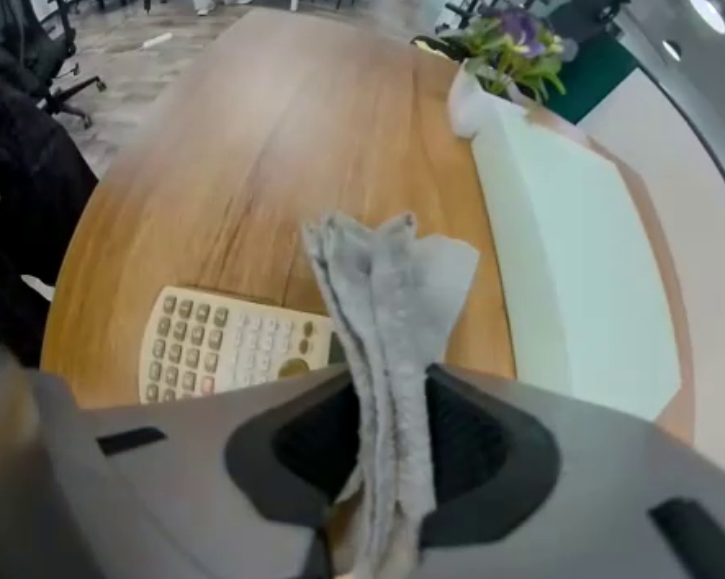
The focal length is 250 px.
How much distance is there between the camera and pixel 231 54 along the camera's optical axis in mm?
200

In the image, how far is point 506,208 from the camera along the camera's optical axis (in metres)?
0.19

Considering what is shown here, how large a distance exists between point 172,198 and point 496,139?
0.29m

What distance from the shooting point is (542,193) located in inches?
6.53

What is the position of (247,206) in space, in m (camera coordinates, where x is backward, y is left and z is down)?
(-0.174, 0.088, -0.059)

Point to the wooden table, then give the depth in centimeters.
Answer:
[254,149], 18.4 centimeters

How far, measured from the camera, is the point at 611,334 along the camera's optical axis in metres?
0.14

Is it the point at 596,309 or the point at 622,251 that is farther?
the point at 622,251

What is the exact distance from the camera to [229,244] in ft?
0.55

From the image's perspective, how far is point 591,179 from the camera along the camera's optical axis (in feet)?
0.64

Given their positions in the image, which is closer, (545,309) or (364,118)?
(545,309)

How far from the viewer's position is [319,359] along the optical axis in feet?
0.48

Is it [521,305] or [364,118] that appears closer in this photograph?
[521,305]

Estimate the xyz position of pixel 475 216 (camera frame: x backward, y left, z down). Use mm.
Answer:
(-215, -109, -69)

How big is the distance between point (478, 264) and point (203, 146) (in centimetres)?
26.3

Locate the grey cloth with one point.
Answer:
(391, 287)

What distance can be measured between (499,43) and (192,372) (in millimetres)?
338

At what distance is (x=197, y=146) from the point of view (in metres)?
0.17

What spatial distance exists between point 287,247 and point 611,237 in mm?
307
